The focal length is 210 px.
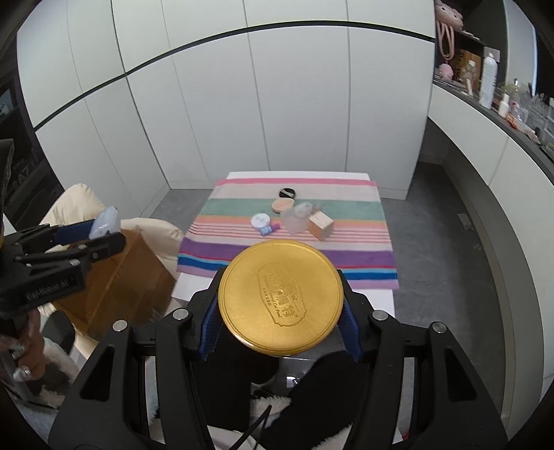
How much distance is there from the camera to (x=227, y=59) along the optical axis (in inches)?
32.39

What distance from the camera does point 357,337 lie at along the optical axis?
69 millimetres

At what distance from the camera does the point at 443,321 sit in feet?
2.280

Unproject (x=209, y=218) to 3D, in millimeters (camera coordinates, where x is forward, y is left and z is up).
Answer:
(665, 215, 19)

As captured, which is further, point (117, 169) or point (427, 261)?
point (117, 169)

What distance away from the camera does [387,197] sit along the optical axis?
1264 millimetres

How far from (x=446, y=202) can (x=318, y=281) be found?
63.75 inches

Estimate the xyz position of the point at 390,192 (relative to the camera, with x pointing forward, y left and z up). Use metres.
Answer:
(1.234, -0.726, 0.204)

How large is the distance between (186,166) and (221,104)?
58.6cm

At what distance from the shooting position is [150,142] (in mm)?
1304

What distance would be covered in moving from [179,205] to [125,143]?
2.009 ft

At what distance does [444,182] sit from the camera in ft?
4.331

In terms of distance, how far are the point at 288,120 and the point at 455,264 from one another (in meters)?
1.219

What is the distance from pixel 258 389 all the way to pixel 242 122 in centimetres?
128.0

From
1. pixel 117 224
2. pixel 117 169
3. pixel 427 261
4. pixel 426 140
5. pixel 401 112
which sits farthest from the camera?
pixel 426 140

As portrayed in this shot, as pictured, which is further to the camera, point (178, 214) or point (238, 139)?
point (178, 214)

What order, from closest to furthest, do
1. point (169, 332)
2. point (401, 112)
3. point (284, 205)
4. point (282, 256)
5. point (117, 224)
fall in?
point (169, 332)
point (282, 256)
point (117, 224)
point (284, 205)
point (401, 112)

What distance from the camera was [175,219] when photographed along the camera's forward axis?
4.472 ft

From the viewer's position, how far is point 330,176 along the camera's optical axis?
746 millimetres

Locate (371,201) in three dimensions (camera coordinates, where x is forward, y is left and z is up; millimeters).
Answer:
(640, -303, 74)

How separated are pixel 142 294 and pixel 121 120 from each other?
1.225m

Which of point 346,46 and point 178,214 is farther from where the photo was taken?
point 178,214

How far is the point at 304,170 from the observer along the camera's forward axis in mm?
1261
